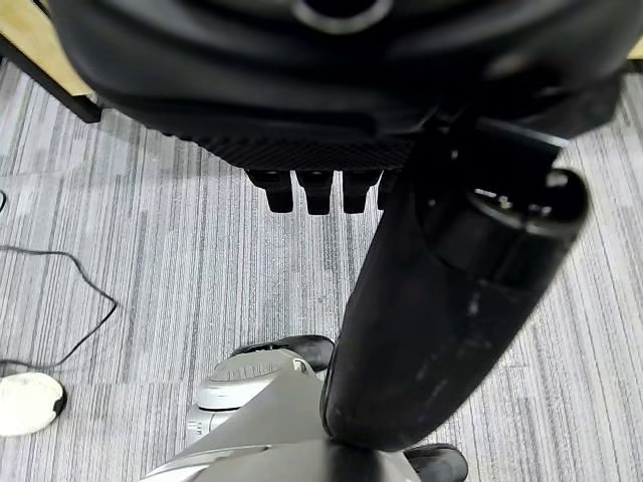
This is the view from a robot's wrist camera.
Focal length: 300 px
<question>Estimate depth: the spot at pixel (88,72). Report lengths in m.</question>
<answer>0.045</answer>
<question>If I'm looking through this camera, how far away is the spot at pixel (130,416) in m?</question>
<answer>0.574</answer>
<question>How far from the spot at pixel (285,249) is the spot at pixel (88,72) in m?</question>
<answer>0.615</answer>
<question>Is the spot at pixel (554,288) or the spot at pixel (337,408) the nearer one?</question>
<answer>spot at pixel (337,408)</answer>
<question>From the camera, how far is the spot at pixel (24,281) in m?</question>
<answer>0.658</answer>
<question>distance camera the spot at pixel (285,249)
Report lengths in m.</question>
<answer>0.656</answer>
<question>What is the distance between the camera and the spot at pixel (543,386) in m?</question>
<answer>0.560</answer>
